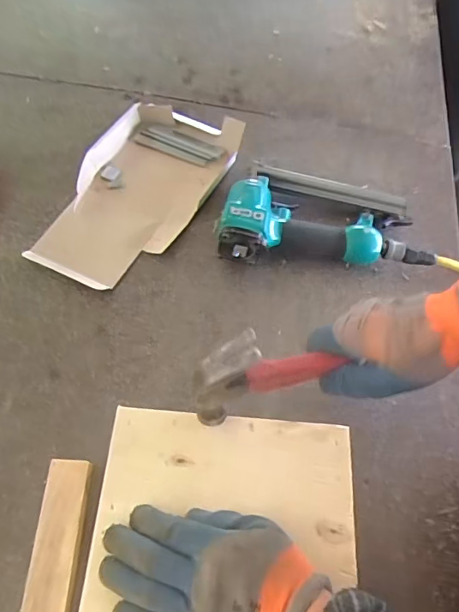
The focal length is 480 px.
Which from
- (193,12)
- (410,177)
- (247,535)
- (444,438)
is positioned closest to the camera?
(247,535)

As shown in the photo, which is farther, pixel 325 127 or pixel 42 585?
pixel 325 127

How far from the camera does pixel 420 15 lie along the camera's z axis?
90.3 cm

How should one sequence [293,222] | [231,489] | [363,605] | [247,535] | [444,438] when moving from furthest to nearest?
1. [293,222]
2. [444,438]
3. [231,489]
4. [247,535]
5. [363,605]

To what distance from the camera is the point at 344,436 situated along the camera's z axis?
1.539 ft

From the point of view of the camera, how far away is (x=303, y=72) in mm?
798

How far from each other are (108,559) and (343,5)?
94.9 centimetres

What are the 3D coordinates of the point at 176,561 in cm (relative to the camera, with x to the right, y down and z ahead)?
(-4.1, 20.1, 37.6)

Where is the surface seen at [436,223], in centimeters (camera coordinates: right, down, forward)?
(27.7, -11.1, 63.9)

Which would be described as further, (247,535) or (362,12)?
(362,12)

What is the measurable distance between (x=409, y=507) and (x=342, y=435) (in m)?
0.095

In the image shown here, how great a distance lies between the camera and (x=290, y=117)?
0.732 meters

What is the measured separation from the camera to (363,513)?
0.453 m

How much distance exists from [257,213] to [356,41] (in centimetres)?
49.2

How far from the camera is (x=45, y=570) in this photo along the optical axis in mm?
406

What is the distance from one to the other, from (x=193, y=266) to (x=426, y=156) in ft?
1.296

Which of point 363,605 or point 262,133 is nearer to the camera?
point 363,605

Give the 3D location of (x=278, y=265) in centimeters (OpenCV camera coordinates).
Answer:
(6.1, -5.0, 58.9)

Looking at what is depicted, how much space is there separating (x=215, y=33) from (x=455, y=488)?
0.787 metres

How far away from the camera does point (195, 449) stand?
0.456m

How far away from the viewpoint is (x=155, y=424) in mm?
464

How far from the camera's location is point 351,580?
0.409 m
